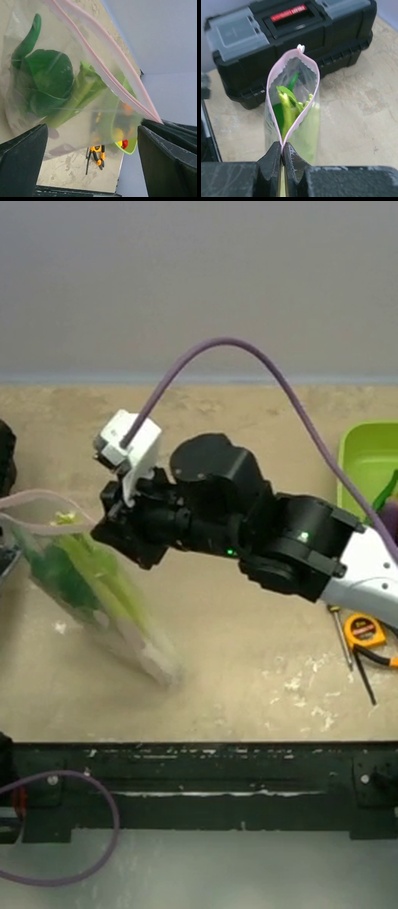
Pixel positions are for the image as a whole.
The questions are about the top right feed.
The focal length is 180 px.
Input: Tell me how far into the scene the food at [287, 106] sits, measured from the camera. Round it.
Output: 17 cm
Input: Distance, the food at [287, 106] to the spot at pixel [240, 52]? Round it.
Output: 25 cm
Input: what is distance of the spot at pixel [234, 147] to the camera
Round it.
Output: 48 cm
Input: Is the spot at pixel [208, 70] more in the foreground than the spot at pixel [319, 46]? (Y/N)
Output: N
